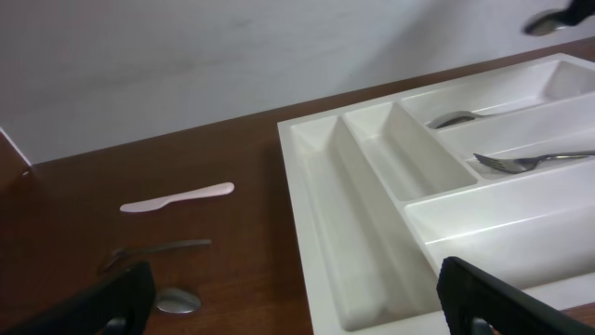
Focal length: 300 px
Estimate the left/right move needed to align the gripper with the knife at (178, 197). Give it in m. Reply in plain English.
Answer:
Seen from the wrist camera, the knife at (178, 197) is offset from the fingertips by 0.170 meters left.
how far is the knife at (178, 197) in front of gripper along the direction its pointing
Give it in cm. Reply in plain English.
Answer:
Looking down the gripper's axis, the fingertips are behind the knife at (178, 197) by 29.2 centimeters.
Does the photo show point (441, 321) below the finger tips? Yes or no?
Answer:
Yes.
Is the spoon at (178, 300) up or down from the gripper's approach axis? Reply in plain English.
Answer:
To aim directly at the spoon at (178, 300), the end effector must shift, in its own frame, down.
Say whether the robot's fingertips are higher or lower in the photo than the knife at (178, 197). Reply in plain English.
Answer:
In the photo, the robot's fingertips appear lower than the knife at (178, 197).
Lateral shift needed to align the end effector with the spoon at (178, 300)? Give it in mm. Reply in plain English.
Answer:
The side-to-side move that centers the gripper on the spoon at (178, 300) is 112 millimeters left.
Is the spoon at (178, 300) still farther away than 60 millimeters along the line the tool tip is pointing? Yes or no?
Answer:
Yes.
